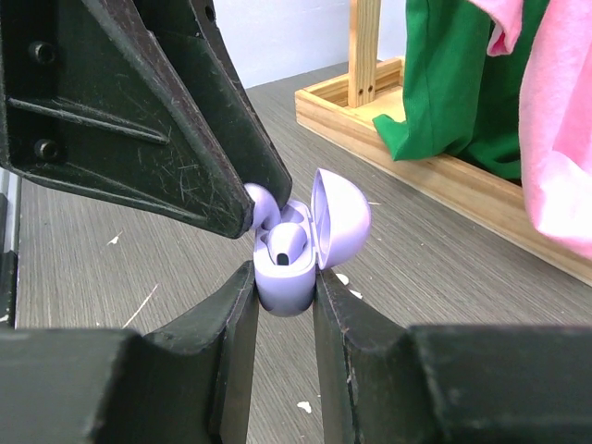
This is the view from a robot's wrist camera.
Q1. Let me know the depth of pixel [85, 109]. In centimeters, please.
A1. approximately 11.3 cm

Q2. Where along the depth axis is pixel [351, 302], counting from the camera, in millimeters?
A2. approximately 98 mm

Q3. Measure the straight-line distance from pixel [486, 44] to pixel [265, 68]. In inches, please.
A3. approximately 21.3 in

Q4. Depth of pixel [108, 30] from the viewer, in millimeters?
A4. approximately 97 mm

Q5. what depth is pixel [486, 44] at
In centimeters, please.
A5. approximately 31.3 cm

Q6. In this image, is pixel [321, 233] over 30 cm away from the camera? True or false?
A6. false

